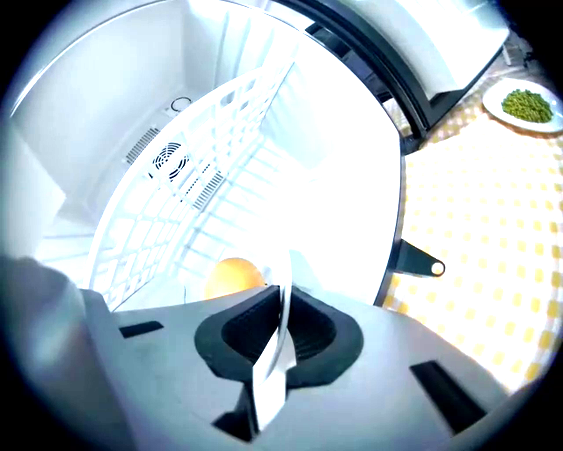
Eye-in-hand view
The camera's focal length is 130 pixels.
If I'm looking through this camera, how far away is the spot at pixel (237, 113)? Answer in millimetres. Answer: 120 millimeters
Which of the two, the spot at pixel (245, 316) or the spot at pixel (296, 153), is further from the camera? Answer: the spot at pixel (296, 153)
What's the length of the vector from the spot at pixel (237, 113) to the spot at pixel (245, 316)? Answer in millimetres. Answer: 186 millimeters
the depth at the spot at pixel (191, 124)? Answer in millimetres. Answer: 207 millimeters
